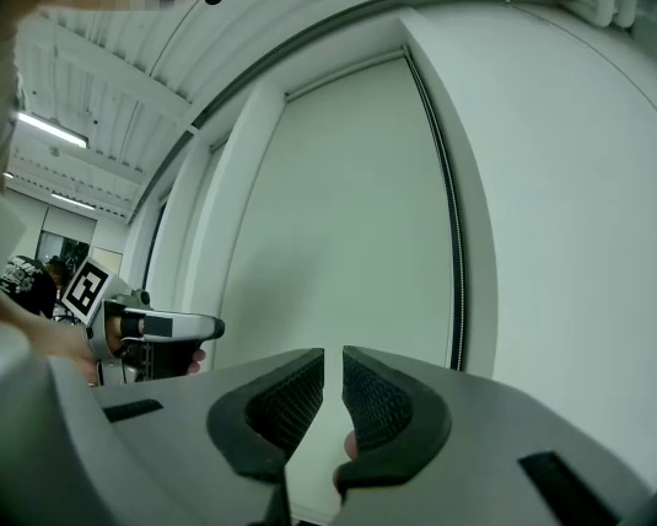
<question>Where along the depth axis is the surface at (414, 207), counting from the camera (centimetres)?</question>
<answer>about 48.8 centimeters</answer>
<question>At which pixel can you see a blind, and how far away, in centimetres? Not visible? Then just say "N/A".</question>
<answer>(348, 216), 57.3 centimeters</answer>
